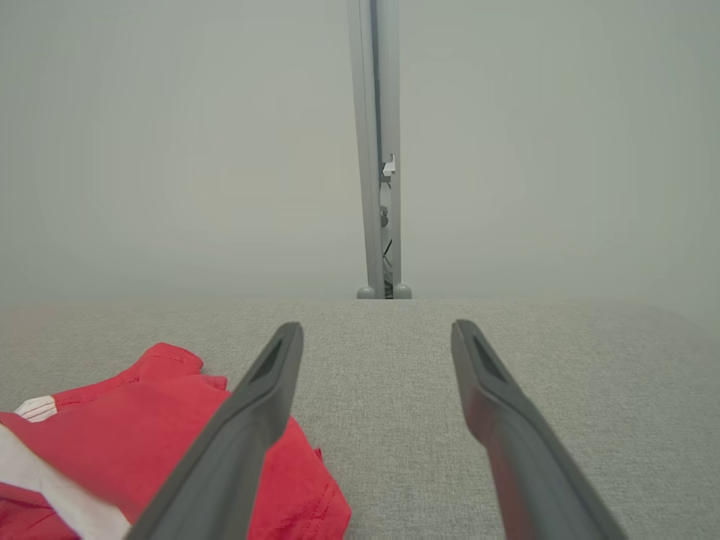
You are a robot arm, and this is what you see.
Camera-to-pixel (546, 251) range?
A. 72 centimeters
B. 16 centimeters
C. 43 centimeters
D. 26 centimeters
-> A
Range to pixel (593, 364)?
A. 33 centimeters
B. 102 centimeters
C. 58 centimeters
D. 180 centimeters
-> A
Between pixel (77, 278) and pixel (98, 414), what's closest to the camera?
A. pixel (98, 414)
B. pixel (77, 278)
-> A
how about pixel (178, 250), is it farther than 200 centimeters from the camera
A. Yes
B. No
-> B
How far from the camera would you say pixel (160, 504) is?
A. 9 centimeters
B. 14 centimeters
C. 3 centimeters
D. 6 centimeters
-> D
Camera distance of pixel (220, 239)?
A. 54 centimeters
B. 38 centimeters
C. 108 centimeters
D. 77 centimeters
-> D
